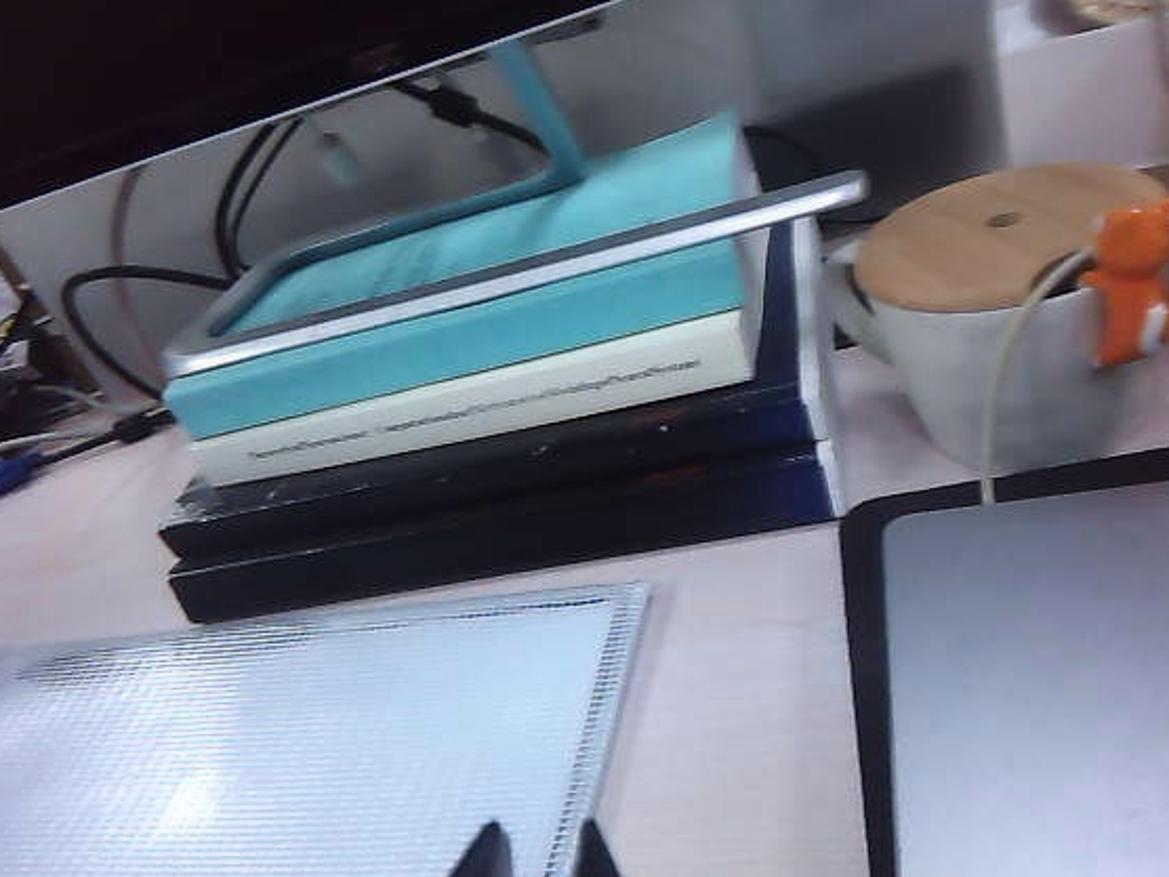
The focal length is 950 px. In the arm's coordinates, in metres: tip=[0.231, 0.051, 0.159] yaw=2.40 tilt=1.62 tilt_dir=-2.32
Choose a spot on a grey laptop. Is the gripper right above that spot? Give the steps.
Grey laptop: pixel (1090, 697)
Going straight down, the gripper lands: below the image
Gap right in the image ~ 0.083 m
Gap up in the image ~ 0.112 m
Image right, in the arm's axes = (cos(yaw), sin(yaw)) = (cos(2.40), sin(2.40)) = (-0.737, 0.675)
Image up, in the arm's axes = (-sin(yaw), cos(yaw)) = (-0.675, -0.737)
Move = gap right * image right + gap up * image up = 0.083 * (-0.737, 0.675) + 0.112 * (-0.675, -0.737) = (-0.137, -0.027) m
Target = tip + move = (0.231, 0.051) + (-0.137, -0.027) = (0.094, 0.024) m
Distance to move = sqrt((-0.137)**2 + (-0.027)**2) = 0.140 m
Lined up (within 0.02 m)? 0.140 >= 0.02, so no
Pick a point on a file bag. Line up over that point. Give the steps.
File bag: pixel (270, 781)
Going straight down, the gripper lands: below the image
Gap right in the image ~ -0.170 m
Gap up in the image ~ 0.166 m
Image right, in the arm's axes = (cos(yaw), sin(yaw)) = (cos(2.40), sin(2.40)) = (-0.737, 0.675)
Image up, in the arm's axes = (-sin(yaw), cos(yaw)) = (-0.675, -0.737)
Move = gap right * image right + gap up * image up = -0.170 * (-0.737, 0.675) + 0.166 * (-0.675, -0.737) = (0.013, -0.237) m
Target = tip + move = (0.231, 0.051) + (0.013, -0.237) = (0.244, -0.186) m
Distance to move = sqrt(0.013**2 + (-0.237)**2) = 0.237 m
Lined up before moving (within 0.02 m)? 0.237 >= 0.02, so no
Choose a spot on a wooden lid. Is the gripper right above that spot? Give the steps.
Wooden lid: pixel (980, 255)
Going straight down, the gripper lands: below the image
Gap right in the image ~ 0.106 m
Gap up in the image ~ 0.250 m
Image right, in the arm's axes = (cos(yaw), sin(yaw)) = (cos(2.40), sin(2.40)) = (-0.737, 0.675)
Image up, in the arm's axes = (-sin(yaw), cos(yaw)) = (-0.675, -0.737)
Move = gap right * image right + gap up * image up = 0.106 * (-0.737, 0.675) + 0.250 * (-0.675, -0.737) = (-0.247, -0.113) m
Target = tip + move = (0.231, 0.051) + (-0.247, -0.113) = (-0.016, -0.062) m
Distance to move = sqrt((-0.247)**2 + (-0.113)**2) = 0.272 m
Lined up (within 0.02 m)? 0.272 >= 0.02, so no
